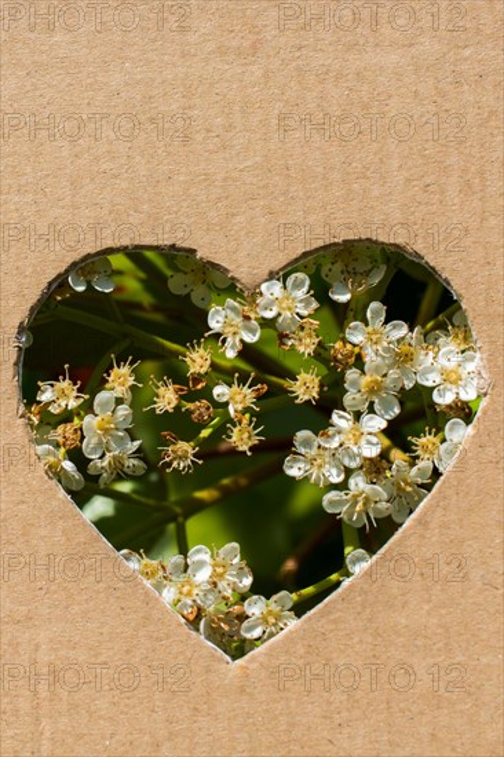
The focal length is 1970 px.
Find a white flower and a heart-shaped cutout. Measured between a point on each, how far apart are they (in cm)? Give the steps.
White flower: pixel (358, 501), depth: about 27.4 cm
Heart-shaped cutout: pixel (249, 417), depth: about 28.5 cm
Difference in the image plane: about 1.9 cm
Depth difference = 28.5 - 27.4 = 1.1 cm
Distance = sqrt(difference in the image plane^2 + depth difference^2) = sqrt(1.9^2 + 1.1^2) = 2.2 cm
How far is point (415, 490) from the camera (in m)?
0.27
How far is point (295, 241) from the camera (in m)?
0.26
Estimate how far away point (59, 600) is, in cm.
26.5
